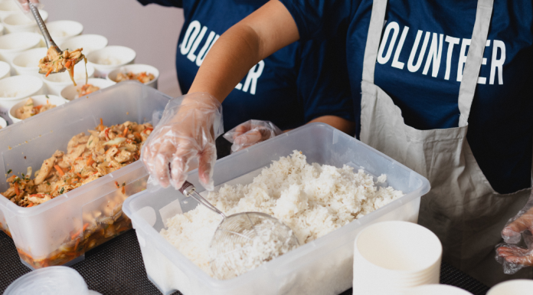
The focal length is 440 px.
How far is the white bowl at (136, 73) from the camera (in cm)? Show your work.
Edge pixels: (107, 74), (157, 82)
Real size ≈ 21.1 cm
Apparent size = √((157 - 107)² + (82 - 74)²) = 51 px
Depth = focal length × real size / apparent size = 440 × 21.1 / 51 = 182.0 cm
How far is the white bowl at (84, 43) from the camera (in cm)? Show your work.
Edge pixels: (61, 44), (107, 44)
Real size ≈ 20.7 cm
Apparent size = 107 - 61 = 46 px
Depth = focal length × real size / apparent size = 440 × 20.7 / 46 = 198.0 cm
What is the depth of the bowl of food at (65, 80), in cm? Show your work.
Edge pixels: (45, 86), (94, 69)
Real size ≈ 21.6 cm
Apparent size = √((94 - 45)² + (86 - 69)²) = 52 px
Depth = focal length × real size / apparent size = 440 × 21.6 / 52 = 182.8 cm
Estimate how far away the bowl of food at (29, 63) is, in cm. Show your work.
Edge pixels: (16, 74), (47, 49)
Real size ≈ 16.4 cm
Apparent size = √((47 - 16)² + (74 - 49)²) = 40 px
Depth = focal length × real size / apparent size = 440 × 16.4 / 40 = 180.4 cm
